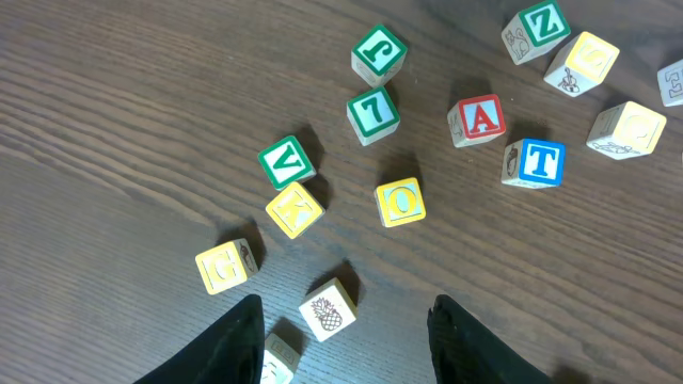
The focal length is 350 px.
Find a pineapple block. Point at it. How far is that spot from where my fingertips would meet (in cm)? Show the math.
Where the fingertips would meet: pixel (340, 315), depth ≈ 9.5 cm
Pineapple block: pixel (328, 309), depth ≈ 24.0 cm
Ahead = object depth − fingertip depth = 24.0 − 9.5 = 14.5 cm
Right of the fingertips ≈ -1.0 cm
Down from the fingertips ≈ 4.8 cm
Straight-line distance = √(ahead² + right² + down²) = √(14.5² + (-1.0)² + 4.8²) = 15.3 cm
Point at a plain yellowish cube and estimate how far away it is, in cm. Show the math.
Pixel: (226, 265)
Edge pixels: (202, 276), (252, 255)
Size in the image = √((252 − 202)² + (276 − 255)²) = 54 px
Real size ≈ 3.7 cm
Distance = focal length × real size / size in the image = 350 × 3.7 / 54 = 24.0 cm
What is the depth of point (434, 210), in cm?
27.2
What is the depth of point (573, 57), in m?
0.246
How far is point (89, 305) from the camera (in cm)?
27.5
